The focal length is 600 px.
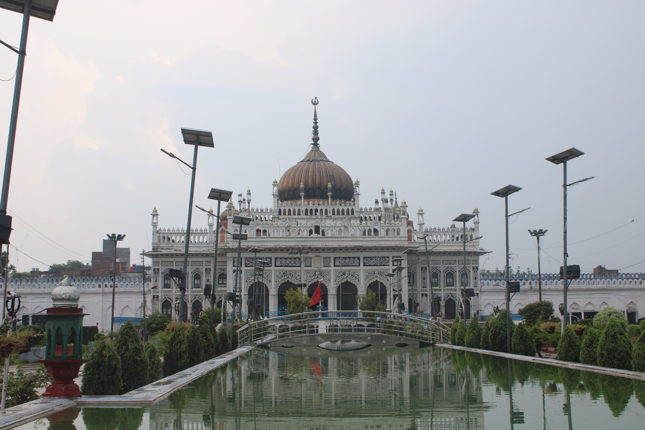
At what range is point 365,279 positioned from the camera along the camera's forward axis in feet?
147

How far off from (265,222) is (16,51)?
121ft

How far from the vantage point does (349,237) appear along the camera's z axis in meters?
44.5

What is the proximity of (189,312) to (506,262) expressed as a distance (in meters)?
30.5

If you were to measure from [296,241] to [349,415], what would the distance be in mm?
36226

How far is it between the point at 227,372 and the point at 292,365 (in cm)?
332

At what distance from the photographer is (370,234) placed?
46375 millimetres

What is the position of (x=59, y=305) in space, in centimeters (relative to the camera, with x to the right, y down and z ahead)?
(-438, 150, 995)

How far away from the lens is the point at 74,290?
32.9ft

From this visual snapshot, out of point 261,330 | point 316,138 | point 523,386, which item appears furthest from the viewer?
point 316,138

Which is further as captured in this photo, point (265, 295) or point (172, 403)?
point (265, 295)

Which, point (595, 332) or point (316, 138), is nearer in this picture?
point (595, 332)

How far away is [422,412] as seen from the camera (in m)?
8.47

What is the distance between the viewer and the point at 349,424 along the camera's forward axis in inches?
305

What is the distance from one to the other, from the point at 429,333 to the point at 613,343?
1346 centimetres

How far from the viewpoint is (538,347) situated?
1930 cm

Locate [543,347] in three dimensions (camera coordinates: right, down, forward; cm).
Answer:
(854, 511, 2306)

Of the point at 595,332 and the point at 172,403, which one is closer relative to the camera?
the point at 172,403

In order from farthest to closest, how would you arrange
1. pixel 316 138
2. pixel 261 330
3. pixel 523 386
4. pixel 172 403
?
1. pixel 316 138
2. pixel 261 330
3. pixel 523 386
4. pixel 172 403

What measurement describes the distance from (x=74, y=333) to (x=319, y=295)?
27073mm

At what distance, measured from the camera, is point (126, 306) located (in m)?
48.8

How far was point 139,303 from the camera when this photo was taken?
4866cm

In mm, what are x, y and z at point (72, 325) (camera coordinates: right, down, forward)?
(-4072, 1801, 9742)
